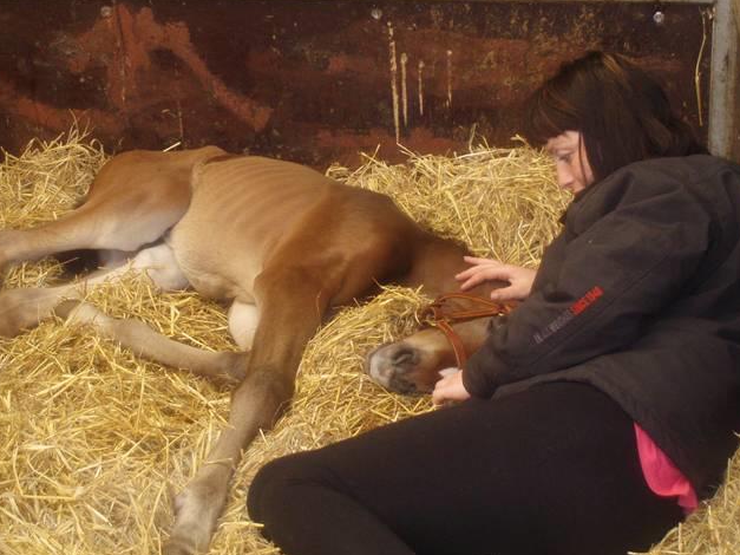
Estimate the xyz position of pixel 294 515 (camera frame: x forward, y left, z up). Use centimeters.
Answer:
(256, 17, -55)

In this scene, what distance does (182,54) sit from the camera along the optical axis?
4947mm

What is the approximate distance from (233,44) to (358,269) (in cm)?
148

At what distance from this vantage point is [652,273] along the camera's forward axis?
2.54m

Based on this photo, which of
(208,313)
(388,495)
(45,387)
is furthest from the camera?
(208,313)

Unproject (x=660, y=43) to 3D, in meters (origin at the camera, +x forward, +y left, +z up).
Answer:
(4.62, -1.20, 0.97)

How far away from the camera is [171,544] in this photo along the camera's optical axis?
9.57 ft

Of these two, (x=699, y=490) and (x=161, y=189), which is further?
(x=161, y=189)

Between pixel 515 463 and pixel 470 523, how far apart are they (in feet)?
0.55

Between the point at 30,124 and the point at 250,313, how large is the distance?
66.4 inches

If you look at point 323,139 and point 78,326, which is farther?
point 323,139

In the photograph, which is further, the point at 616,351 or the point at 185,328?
the point at 185,328

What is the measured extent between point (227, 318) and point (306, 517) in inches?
76.2

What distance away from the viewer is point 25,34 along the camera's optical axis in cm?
498

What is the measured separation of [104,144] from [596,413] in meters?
3.27

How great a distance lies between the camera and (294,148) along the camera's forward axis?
16.7ft

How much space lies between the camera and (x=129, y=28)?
4930 mm

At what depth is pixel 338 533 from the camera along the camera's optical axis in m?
2.45

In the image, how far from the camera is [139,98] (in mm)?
5052

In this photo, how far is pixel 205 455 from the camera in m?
3.32

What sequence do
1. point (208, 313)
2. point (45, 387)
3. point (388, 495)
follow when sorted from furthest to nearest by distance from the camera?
point (208, 313), point (45, 387), point (388, 495)

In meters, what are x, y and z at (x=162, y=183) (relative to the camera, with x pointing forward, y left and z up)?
(4.62, 0.86, 0.39)

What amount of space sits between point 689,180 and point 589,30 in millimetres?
2124
